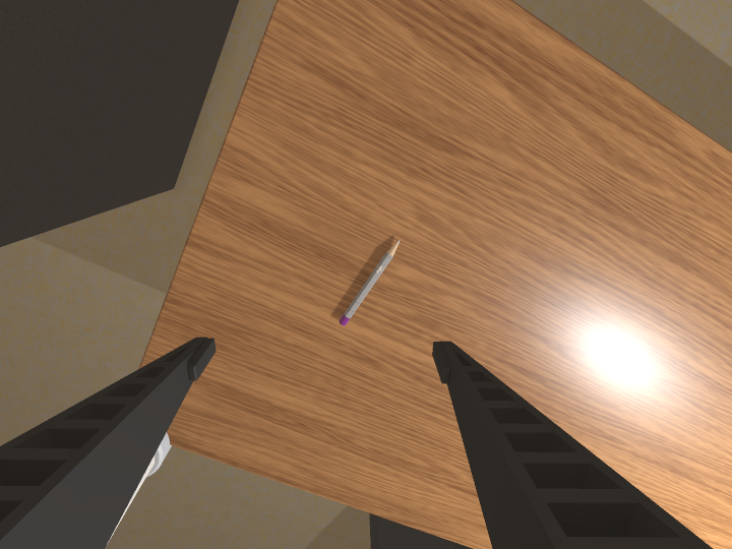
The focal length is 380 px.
State how much farther from the camera the surface at [638, 3] is than the surface at [688, 482]. No need to be exact. around 0.58 m
Can you tell how far the surface at [346, 542] is from the camera? No need to be exact. around 1.85 m
Can you tell how far the surface at [61, 347] is from the camera? No need to be exact. around 1.42 m
Compute the depth of the pencil seen at [368, 285] in camera coordinates. No need to be exact. around 0.38 m
Is the surface at [0, 414] located more distant from the camera compared to the surface at [339, 138]? yes
0.2 m — is the surface at [698, 293] closer than that to the camera? no
